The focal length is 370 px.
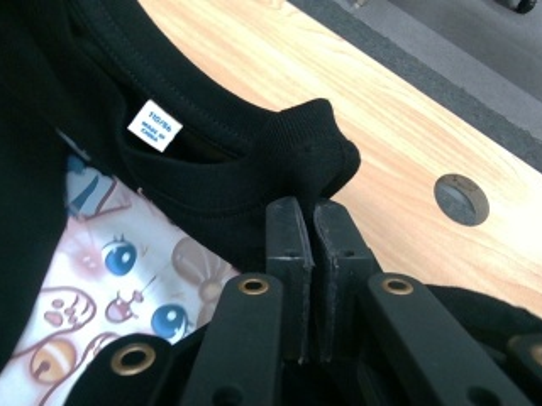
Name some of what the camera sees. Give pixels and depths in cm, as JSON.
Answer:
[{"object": "collar", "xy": [302, 124], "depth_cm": 9.7}, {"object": "white label", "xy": [156, 126], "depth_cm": 12.2}]

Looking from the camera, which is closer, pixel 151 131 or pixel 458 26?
pixel 151 131

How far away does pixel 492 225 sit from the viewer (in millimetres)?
301

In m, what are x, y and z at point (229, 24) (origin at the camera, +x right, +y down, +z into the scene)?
(-0.040, -0.173, 0.355)

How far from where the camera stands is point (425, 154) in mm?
324

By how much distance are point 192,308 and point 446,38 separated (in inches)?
60.99

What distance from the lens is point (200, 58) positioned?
0.328 meters

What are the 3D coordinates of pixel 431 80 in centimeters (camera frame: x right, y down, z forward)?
(55.7, -42.8, 127.7)

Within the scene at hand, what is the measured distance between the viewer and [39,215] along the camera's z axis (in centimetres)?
23.6

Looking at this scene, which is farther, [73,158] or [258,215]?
[73,158]

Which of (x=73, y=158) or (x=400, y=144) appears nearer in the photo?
(x=73, y=158)

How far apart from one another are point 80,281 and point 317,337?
0.185 meters

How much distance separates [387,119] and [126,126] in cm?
26.6

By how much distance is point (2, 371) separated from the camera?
0.195m

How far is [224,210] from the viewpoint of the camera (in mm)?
110

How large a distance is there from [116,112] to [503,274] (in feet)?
0.961

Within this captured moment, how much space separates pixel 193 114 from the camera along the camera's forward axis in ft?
0.380

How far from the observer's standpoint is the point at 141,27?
0.121m
